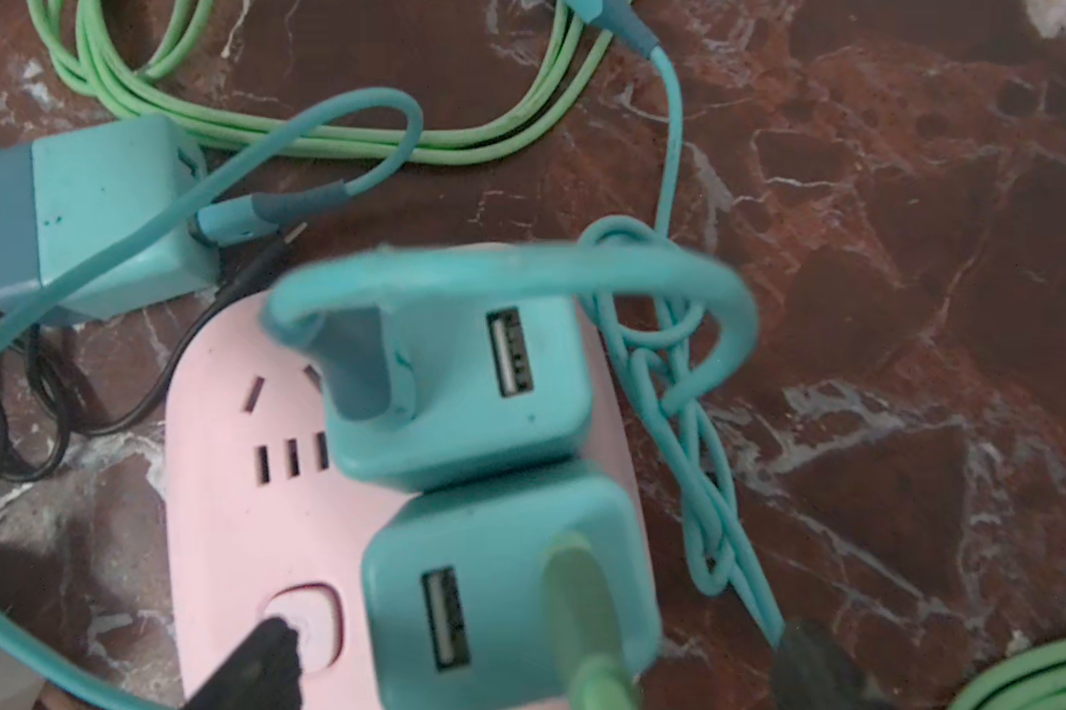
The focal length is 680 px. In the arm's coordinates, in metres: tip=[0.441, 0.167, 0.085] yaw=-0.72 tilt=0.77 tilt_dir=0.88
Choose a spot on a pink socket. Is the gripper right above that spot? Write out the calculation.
Pink socket: pixel (214, 543)
Going straight down, the gripper lands at: (519, 649)
Gap right in the picture: about -0.065 m
Gap up in the picture: about 0.010 m
Picture right, in the arm's axes = (cos(yaw), sin(yaw)) = (cos(-0.72), sin(-0.72)) = (0.752, -0.659)
Picture up, in the arm's axes = (-sin(yaw), cos(yaw)) = (0.659, 0.752)
Move = gap right * picture right + gap up * picture up = -0.065 * (0.752, -0.659) + 0.010 * (0.659, 0.752) = (-0.042, 0.050) m
Target = tip + move = (0.441, 0.167) + (-0.042, 0.050) = (0.399, 0.217) m
Distance to move = sqrt((-0.042)^2 + 0.050^2) = 0.065 m
Lined up (within 0.02 m)? 0.065 >= 0.02, so no
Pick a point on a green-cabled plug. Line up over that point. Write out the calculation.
Green-cabled plug: pixel (495, 554)
Going straight down, the gripper lands at: (519, 649)
Gap right in the picture: about -0.003 m
Gap up in the picture: about 0.012 m
Picture right, in the arm's axes = (cos(yaw), sin(yaw)) = (cos(-0.72), sin(-0.72)) = (0.752, -0.659)
Picture up, in the arm's axes = (-sin(yaw), cos(yaw)) = (0.659, 0.752)
Move = gap right * picture right + gap up * picture up = -0.003 * (0.752, -0.659) + 0.012 * (0.659, 0.752) = (0.006, 0.011) m
Target = tip + move = (0.441, 0.167) + (0.006, 0.011) = (0.447, 0.178) m
Distance to move = sqrt(0.006^2 + 0.011^2) = 0.013 m
Already lined up (within 0.02 m)? 0.013 < 0.02, so yes
